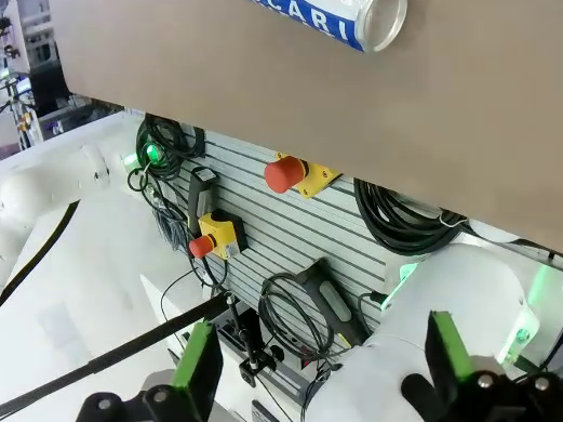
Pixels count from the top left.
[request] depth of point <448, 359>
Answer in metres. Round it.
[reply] 0.10 metres
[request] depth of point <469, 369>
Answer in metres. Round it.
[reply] 0.09 metres
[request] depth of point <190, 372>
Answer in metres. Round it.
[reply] 0.11 metres
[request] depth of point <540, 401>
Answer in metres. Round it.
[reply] 0.07 metres
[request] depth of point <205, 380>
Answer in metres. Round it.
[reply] 0.12 metres
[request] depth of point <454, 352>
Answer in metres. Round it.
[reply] 0.10 metres
